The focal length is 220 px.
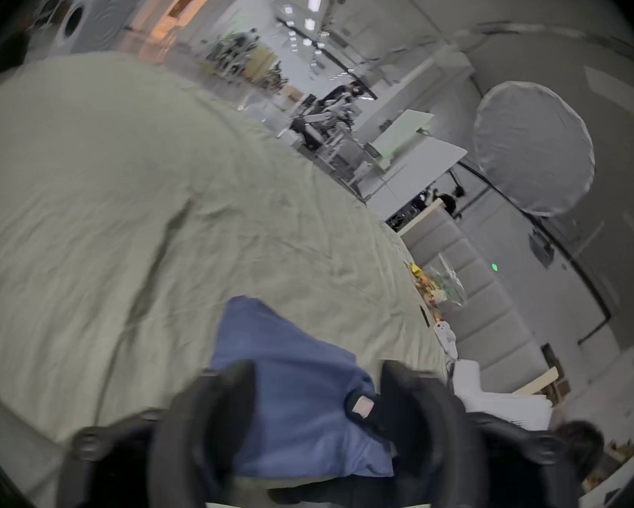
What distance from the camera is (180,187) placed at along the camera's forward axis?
0.282 metres

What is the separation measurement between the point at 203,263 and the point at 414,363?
0.512m

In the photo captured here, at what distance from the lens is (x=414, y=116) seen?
12.029 feet

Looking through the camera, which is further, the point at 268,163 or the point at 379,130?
the point at 379,130

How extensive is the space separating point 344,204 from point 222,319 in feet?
2.510

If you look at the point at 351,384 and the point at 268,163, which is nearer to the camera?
the point at 351,384

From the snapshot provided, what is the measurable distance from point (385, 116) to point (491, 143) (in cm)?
501.3

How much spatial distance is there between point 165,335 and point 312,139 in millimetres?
4118

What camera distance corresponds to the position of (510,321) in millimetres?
666

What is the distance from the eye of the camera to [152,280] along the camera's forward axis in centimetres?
17.8

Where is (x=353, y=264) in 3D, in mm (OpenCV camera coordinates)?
(92, 27, 557)

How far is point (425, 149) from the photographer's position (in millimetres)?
3147

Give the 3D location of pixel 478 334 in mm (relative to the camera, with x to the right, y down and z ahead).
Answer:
(702, 339, 751)

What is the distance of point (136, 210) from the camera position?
0.204 meters

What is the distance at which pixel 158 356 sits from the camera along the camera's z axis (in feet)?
0.466

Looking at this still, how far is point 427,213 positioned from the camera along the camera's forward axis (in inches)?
50.51

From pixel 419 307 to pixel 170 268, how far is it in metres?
0.825

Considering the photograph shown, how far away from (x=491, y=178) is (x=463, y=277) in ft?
2.661

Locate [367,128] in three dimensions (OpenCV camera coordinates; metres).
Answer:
(1.332, -3.335, 5.204)

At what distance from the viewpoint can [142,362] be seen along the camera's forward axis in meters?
0.128

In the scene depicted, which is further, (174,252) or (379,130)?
(379,130)

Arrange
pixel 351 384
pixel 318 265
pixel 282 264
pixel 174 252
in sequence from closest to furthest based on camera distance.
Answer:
1. pixel 174 252
2. pixel 351 384
3. pixel 282 264
4. pixel 318 265

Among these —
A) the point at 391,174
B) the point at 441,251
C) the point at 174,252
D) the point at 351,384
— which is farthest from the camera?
the point at 391,174
